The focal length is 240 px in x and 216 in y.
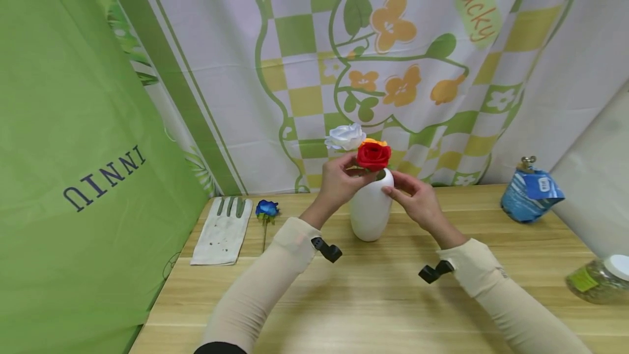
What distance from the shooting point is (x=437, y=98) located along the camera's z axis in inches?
19.63

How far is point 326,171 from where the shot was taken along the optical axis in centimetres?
41.7

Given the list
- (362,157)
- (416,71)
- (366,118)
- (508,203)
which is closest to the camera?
(362,157)

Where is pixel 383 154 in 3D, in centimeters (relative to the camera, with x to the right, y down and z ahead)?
(11.4, -3.9, 37.0)

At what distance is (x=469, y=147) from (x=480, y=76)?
216 millimetres

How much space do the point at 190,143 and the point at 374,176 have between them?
1.806 ft

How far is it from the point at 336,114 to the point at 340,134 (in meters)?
0.147

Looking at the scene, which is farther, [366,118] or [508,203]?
[508,203]

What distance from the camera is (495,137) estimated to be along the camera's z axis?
608 millimetres

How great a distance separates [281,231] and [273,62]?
1.207 feet

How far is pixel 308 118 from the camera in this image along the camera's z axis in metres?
0.572

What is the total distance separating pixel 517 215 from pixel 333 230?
0.466 m

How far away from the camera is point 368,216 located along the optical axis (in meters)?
0.512

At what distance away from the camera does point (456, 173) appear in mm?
705

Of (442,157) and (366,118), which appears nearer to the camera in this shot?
(366,118)

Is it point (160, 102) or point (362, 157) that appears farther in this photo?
point (160, 102)

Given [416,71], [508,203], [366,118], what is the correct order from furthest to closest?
1. [508,203]
2. [366,118]
3. [416,71]

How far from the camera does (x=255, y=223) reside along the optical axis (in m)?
0.705

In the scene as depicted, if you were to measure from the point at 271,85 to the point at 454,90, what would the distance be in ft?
1.254

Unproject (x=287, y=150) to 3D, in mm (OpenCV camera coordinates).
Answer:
(-64, -82, 650)

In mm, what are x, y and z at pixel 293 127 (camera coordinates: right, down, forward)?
(-43, -135, 586)

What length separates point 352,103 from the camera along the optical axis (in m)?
0.535

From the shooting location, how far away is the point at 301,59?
50.6 cm
